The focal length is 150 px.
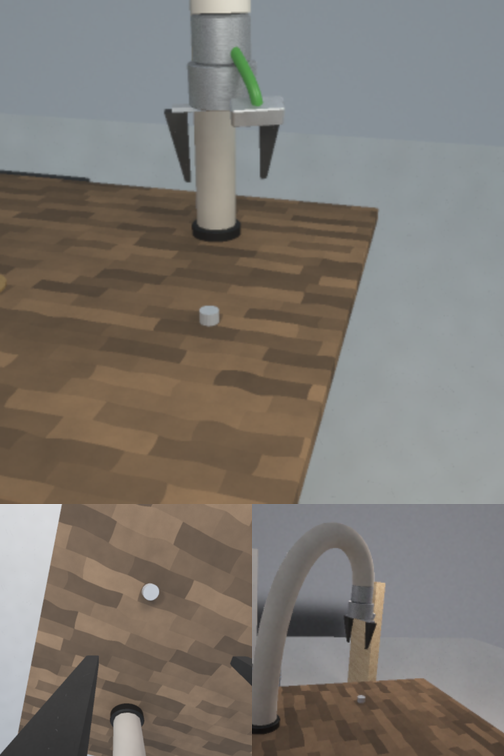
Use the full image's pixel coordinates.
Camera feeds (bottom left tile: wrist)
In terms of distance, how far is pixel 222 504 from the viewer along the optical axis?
9.47 inches

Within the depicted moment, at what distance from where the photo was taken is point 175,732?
0.44 meters

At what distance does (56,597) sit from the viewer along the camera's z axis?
0.896 ft

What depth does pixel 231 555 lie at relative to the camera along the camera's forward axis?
0.881 ft

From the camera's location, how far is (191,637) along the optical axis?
1.059 feet

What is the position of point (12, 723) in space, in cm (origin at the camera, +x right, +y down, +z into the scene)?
(-127.4, 104.0, 150.6)

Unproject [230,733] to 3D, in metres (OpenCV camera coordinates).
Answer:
(0.291, 0.294, 0.448)

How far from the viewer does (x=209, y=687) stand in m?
0.38

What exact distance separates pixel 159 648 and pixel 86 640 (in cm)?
15.8

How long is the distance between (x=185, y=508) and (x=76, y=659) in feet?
1.09

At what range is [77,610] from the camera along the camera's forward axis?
285 millimetres

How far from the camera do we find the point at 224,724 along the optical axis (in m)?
0.43

